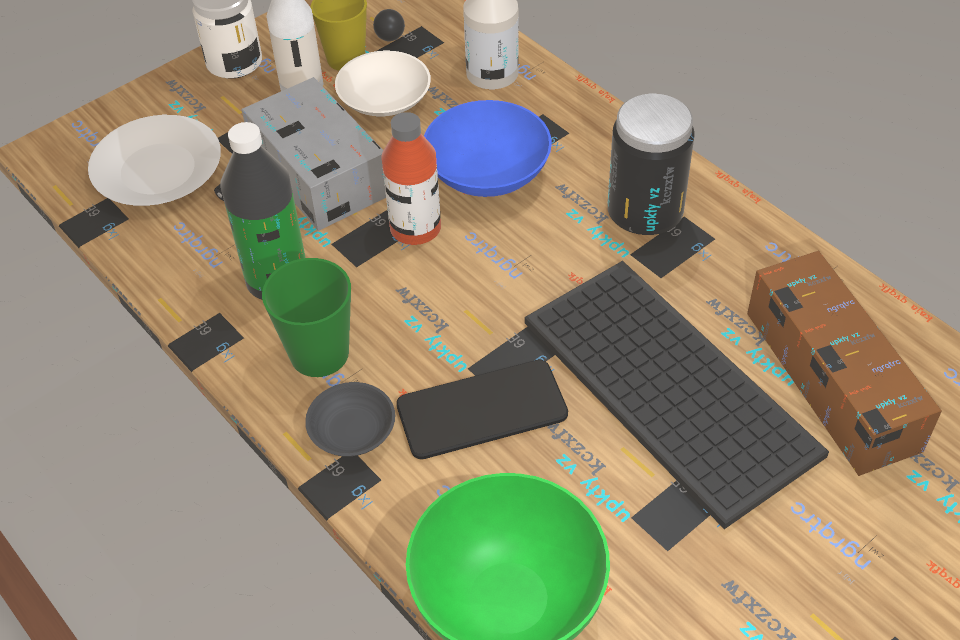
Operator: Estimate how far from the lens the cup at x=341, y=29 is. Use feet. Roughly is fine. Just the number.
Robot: 5
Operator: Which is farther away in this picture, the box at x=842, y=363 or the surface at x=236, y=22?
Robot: surface at x=236, y=22
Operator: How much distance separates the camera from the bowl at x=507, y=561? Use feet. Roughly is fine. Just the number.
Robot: 4
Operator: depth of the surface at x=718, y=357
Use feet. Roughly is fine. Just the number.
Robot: 4
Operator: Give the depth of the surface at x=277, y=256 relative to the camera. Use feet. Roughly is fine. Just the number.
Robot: 4
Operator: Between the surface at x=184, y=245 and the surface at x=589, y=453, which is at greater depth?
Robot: surface at x=184, y=245
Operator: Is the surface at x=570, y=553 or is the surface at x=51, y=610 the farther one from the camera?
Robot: surface at x=570, y=553
